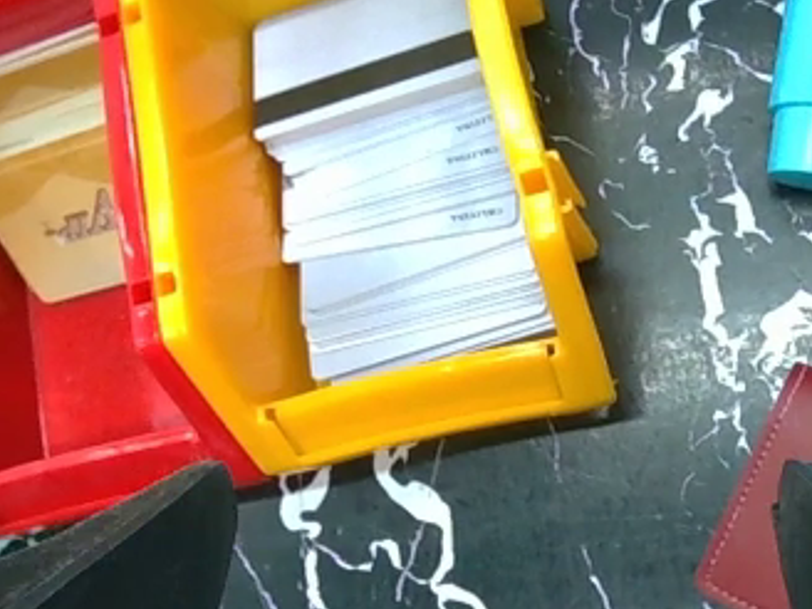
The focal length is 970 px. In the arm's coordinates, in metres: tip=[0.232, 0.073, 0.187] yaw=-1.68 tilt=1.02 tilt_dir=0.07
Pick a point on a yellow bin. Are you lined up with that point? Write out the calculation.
Yellow bin: at (439, 407)
Where the gripper would land if lowered straight down: (659, 491)
Offset right in the picture ≈ -0.062 m
Offset up in the picture ≈ 0.026 m
Picture right, in the arm's axes = (cos(yaw), sin(yaw)) = (cos(-1.68), sin(-1.68)) = (-0.109, -0.994)
Picture up, in the arm's axes = (-sin(yaw), cos(yaw)) = (0.994, -0.109)
Move = offset right × picture right + offset up × picture up = -0.062 × (-0.109, -0.994) + 0.026 × (0.994, -0.109) = (0.033, 0.059) m
Goal = tip + move = (0.232, 0.073) + (0.033, 0.059) = (0.265, 0.132) m
Length of the move = √(0.033² + 0.059²) = 0.068 m
Lined up (within 0.02 m)? 0.068 ≥ 0.02, so no
